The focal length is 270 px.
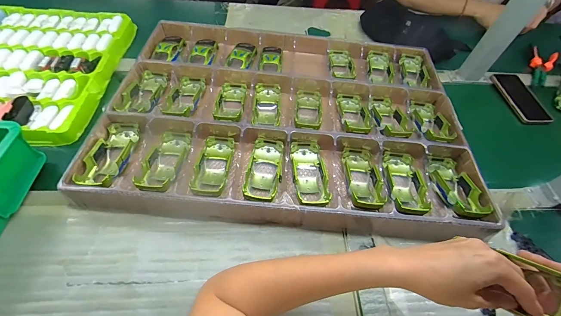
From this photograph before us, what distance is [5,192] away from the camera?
0.385 m

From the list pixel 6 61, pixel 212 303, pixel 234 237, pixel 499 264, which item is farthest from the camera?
pixel 6 61

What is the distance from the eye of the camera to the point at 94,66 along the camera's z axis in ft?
1.875

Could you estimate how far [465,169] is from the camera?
0.486m

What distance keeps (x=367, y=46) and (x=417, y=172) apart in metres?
0.356

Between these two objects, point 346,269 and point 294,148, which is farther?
point 294,148

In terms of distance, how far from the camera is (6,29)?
0.614 m

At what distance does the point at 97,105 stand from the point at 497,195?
0.780 metres

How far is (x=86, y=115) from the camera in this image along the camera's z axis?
0.520 meters

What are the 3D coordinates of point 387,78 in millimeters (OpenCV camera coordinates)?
(254, -189, 642)

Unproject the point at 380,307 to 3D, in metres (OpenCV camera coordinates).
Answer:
(0.135, 0.201, 0.365)

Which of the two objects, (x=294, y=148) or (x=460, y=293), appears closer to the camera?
(x=460, y=293)

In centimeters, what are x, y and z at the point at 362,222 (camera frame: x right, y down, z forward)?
(13.2, 10.3, 43.5)

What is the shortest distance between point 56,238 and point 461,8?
3.648ft

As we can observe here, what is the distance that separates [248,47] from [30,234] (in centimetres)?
54.1

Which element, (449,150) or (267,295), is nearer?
(267,295)

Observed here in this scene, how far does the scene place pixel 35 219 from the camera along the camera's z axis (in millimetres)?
400

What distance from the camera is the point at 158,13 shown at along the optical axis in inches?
33.73

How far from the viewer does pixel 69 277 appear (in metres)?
0.360

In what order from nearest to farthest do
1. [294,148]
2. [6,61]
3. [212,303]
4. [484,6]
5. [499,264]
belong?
[499,264] → [212,303] → [294,148] → [6,61] → [484,6]

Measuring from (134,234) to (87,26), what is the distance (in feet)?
1.891

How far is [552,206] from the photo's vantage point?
481mm

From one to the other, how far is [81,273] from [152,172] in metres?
0.164
